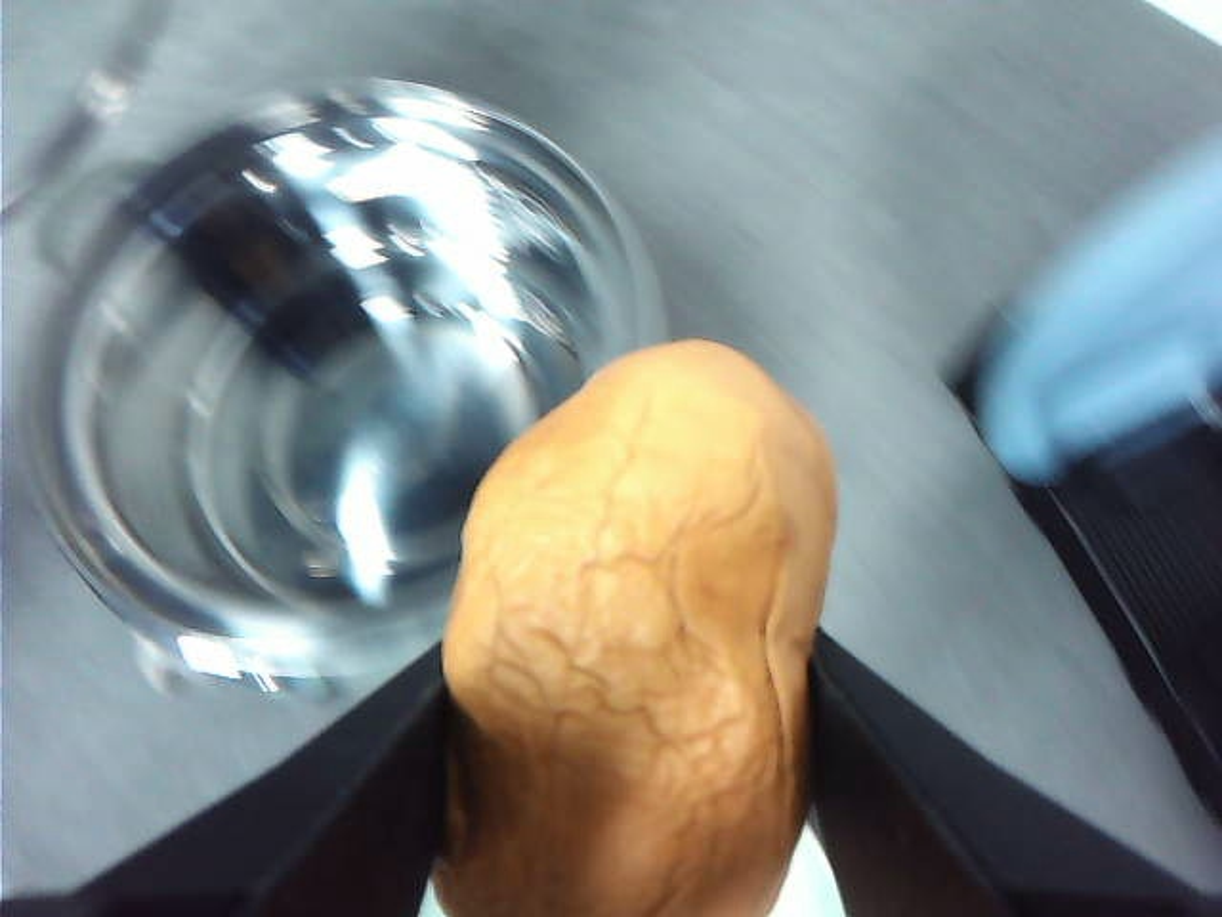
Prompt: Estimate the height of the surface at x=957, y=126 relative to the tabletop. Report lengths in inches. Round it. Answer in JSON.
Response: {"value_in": 0}

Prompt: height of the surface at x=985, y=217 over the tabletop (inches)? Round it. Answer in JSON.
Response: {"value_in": 0}

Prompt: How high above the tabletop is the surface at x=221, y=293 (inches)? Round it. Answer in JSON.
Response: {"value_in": 3}

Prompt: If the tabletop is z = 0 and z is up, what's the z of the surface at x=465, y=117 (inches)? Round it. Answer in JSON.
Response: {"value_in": 6}

